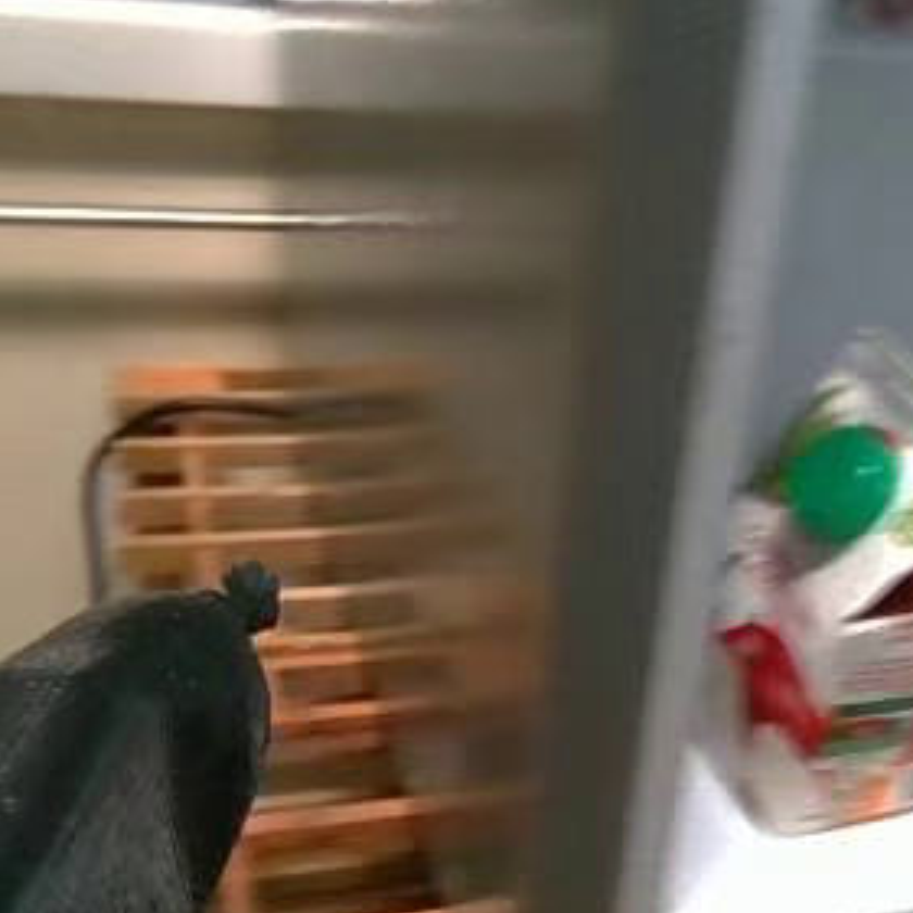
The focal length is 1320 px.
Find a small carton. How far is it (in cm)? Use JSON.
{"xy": [878, 647], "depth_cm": 31.7}
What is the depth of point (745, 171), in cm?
21.1
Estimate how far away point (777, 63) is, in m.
0.204
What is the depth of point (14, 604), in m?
0.683
